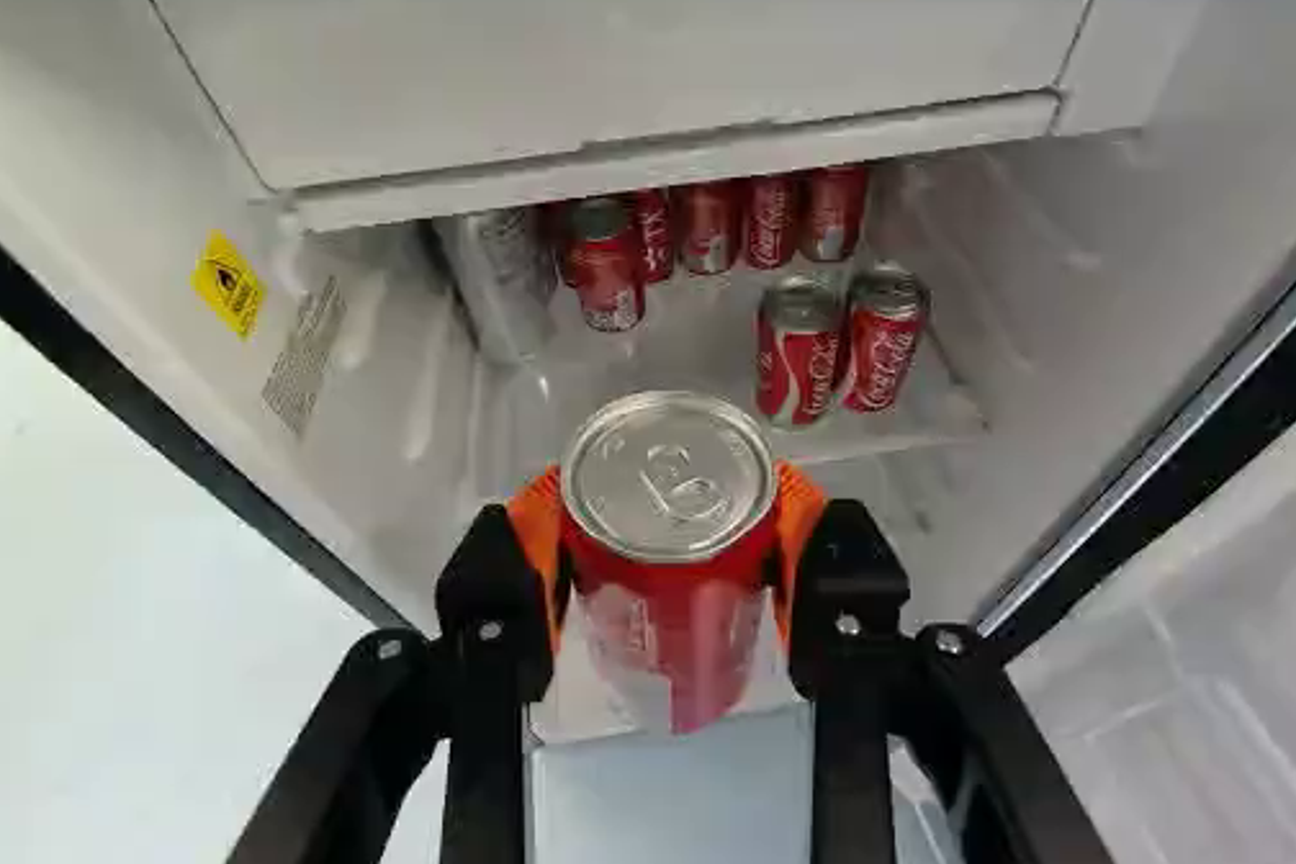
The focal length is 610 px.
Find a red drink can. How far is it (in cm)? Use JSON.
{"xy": [885, 294], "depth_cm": 39.1}
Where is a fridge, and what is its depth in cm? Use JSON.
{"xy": [1125, 16], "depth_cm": 23.9}
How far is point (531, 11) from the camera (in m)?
0.204
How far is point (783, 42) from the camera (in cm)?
22.7
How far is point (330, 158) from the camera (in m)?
0.233
